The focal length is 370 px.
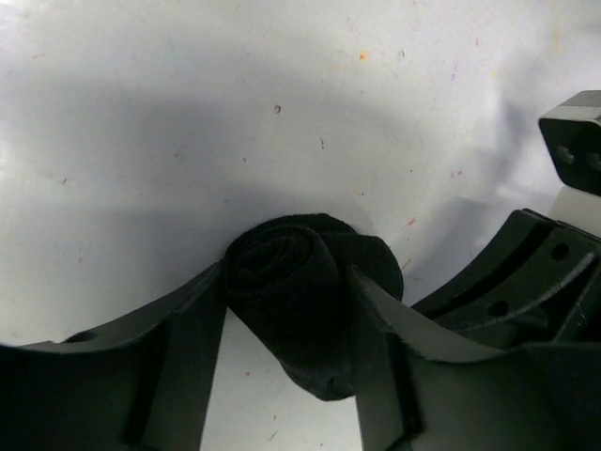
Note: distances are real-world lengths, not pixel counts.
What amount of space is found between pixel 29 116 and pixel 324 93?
10.0 centimetres

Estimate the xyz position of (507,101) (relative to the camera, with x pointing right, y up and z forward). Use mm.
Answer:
(120, 73, 209)

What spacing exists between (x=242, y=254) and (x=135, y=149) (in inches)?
2.11

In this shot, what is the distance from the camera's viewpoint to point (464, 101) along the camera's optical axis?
191 millimetres

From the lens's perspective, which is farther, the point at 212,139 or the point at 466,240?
the point at 466,240

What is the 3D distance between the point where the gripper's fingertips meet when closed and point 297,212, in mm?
28

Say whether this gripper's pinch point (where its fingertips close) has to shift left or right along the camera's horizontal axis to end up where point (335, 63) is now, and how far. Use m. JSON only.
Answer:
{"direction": "right", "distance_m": 0.020}

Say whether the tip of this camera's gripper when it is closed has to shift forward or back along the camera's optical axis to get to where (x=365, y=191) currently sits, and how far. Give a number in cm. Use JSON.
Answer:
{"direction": "forward", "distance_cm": 3.0}

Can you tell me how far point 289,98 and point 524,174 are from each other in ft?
0.622

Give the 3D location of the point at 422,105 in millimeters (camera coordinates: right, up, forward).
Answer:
(59, 59, 177)

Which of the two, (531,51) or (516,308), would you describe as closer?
(516,308)

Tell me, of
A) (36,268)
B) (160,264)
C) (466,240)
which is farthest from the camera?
(466,240)

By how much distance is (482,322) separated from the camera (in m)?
0.154

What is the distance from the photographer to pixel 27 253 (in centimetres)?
11.5

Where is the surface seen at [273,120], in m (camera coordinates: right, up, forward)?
(-0.010, 0.041, 0.141)

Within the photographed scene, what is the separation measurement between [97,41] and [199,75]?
0.100 feet

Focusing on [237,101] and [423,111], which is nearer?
[237,101]

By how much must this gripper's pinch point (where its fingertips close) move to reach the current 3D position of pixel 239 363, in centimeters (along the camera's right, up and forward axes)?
(-2.3, -4.8, 2.9)

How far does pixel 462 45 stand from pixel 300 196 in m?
0.109

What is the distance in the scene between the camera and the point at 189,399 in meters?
0.099

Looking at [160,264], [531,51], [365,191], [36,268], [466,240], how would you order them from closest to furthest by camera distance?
1. [36,268]
2. [160,264]
3. [365,191]
4. [531,51]
5. [466,240]

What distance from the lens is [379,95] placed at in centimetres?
16.2

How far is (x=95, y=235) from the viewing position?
4.84 inches

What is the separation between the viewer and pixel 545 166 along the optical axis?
258mm

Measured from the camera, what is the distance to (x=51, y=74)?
0.333 feet

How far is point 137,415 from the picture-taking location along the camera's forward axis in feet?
0.227

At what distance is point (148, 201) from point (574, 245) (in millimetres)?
163
